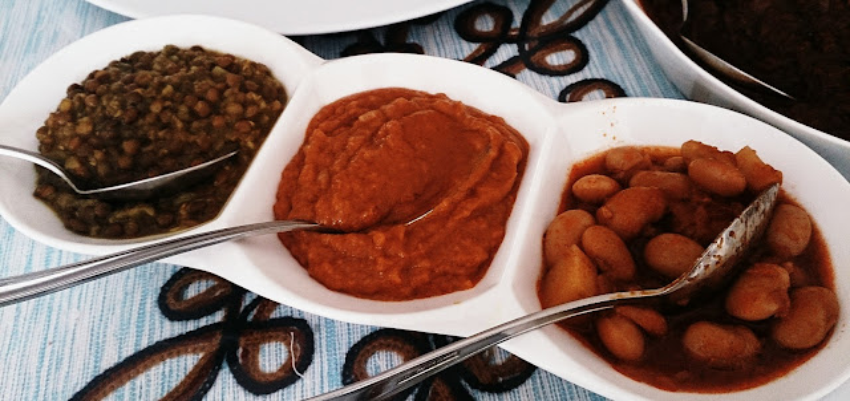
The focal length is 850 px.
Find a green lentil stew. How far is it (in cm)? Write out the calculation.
Location: (157, 136)
Endpoints: (35, 194), (276, 80)
Span in the image = √((276 - 35)² + (194 - 80)²) = 267 px
Real span ≈ 9.9 cm
Distance from the camera = focal length × real span / span in the image = 850 × 9.9 / 267 = 31.5 cm
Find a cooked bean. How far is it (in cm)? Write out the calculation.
Location: (720, 344)
Endpoints: (681, 339), (759, 349)
Span in the image = √((759 - 681)² + (349 - 339)²) = 79 px
Real span ≈ 2.2 cm
Distance from the camera = focal length × real span / span in the image = 850 × 2.2 / 79 = 23.7 cm
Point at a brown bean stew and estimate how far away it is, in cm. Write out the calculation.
Location: (662, 244)
Endpoints: (563, 205), (826, 337)
Span in the image = √((826 - 563)² + (337 - 205)²) = 294 px
Real span ≈ 9.1 cm
Distance from the camera = focal length × real span / span in the image = 850 × 9.1 / 294 = 26.3 cm
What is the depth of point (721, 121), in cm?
29.3
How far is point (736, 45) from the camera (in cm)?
31.8
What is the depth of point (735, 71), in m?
0.303
